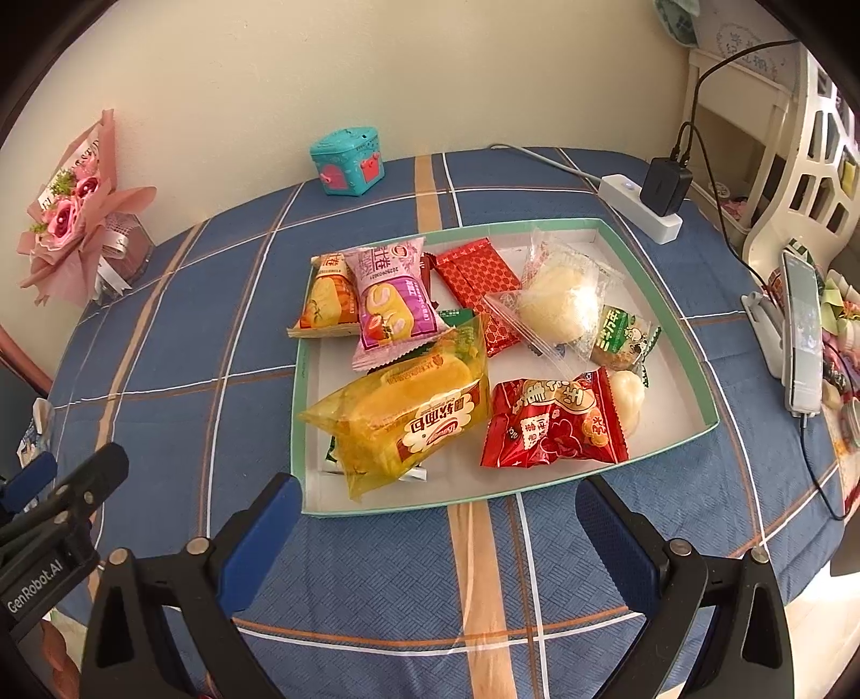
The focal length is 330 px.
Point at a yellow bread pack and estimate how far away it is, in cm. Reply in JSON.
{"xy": [400, 411], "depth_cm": 15.4}
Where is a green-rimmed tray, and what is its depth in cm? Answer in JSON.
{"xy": [674, 405], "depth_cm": 20.9}
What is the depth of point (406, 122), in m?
0.40
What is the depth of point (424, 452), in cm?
16.9
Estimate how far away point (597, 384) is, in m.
0.19
